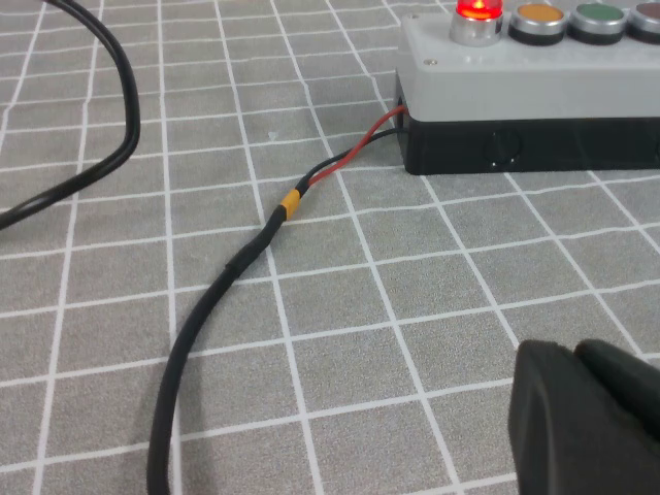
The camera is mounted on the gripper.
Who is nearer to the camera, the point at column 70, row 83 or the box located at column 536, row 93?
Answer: box located at column 536, row 93
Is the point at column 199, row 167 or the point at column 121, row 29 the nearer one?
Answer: point at column 199, row 167
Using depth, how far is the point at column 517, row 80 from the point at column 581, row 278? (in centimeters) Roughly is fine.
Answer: 11
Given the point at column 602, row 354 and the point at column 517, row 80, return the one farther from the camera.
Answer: point at column 517, row 80
